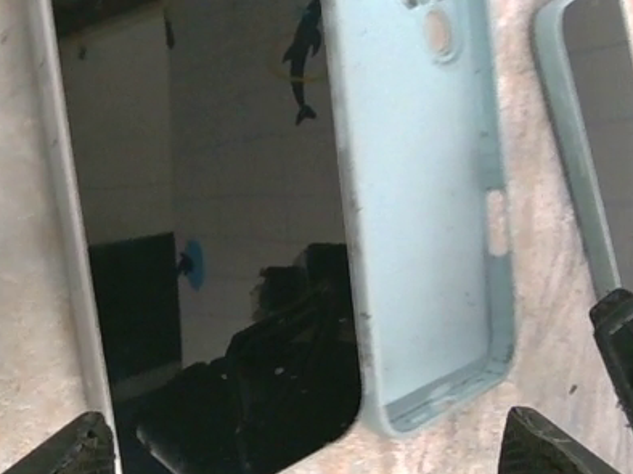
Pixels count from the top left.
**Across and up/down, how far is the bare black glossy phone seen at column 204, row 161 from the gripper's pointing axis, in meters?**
0.021 m to the left; 0.025 m up

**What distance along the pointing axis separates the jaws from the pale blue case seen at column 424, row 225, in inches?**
About 4.0 in

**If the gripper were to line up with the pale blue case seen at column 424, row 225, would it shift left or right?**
Right

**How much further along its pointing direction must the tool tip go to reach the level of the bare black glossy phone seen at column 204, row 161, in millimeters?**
About 53 mm

